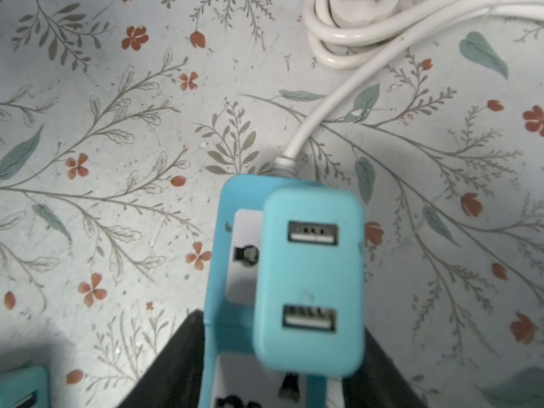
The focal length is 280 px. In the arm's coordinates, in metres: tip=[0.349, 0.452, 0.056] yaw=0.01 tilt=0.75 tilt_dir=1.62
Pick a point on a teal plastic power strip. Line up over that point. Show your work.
Teal plastic power strip: at (216, 270)
Where the gripper would land: (269, 326)
Gap right in the image ≈ -0.022 m
Gap up in the image ≈ 0.016 m
Image right, in the arm's axes = (cos(yaw), sin(yaw)) = (cos(0.01), sin(0.01)) = (1.000, 0.010)
Image up, in the arm's axes = (-sin(yaw), cos(yaw)) = (-0.010, 1.000)
Move = gap right * image right + gap up * image up = -0.022 * (1.000, 0.010) + 0.016 * (-0.010, 1.000) = (-0.022, 0.016) m
Goal = tip + move = (0.349, 0.452) + (-0.022, 0.016) = (0.327, 0.468) m
Distance to move = sqrt((-0.022)^2 + 0.016^2) = 0.027 m
Lined up before the move (within 0.02 m)? 0.027 >= 0.02, so no
